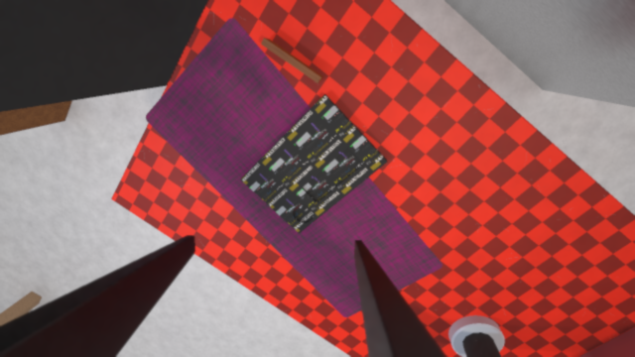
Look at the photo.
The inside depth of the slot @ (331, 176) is 0.006 m.
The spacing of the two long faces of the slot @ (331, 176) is 0.035 m.
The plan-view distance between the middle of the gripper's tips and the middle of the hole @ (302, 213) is 0.146 m.
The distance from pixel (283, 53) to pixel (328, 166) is 0.172 m.
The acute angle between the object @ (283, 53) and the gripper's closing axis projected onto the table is 32 degrees.
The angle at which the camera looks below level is 67 degrees.
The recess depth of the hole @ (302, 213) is 0.006 m.
